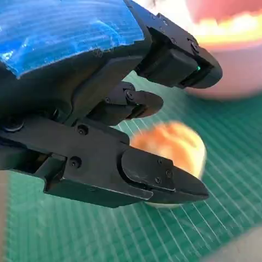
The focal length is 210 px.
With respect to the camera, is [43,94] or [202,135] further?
[202,135]

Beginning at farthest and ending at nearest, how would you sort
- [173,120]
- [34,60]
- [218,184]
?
[173,120] → [218,184] → [34,60]

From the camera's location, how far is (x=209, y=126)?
0.772 ft

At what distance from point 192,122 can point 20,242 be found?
0.21 meters

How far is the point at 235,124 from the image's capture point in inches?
8.98

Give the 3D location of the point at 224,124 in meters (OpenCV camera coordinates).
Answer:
(0.103, -0.007, 0.232)

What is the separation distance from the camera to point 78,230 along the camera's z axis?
7.65 inches

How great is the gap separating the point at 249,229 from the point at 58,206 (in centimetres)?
17.3

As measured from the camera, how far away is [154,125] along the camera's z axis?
0.26m

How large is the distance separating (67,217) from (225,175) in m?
0.15

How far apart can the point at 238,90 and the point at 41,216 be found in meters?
0.24

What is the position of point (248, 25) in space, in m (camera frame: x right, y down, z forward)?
(0.137, -0.124, 0.247)

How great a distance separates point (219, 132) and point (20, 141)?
0.683ft

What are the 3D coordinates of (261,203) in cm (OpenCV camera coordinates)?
(10.3, 5.8, 16.5)

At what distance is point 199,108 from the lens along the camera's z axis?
0.26 m

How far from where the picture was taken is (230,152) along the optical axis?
0.675 ft

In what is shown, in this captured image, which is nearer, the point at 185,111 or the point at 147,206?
the point at 147,206

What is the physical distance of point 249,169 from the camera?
18.8 centimetres

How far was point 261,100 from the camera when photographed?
0.24m

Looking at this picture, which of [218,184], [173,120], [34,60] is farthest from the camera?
[173,120]

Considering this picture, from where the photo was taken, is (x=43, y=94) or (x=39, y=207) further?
(x=39, y=207)

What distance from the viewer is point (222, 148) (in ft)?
0.69

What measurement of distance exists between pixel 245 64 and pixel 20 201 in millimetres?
266
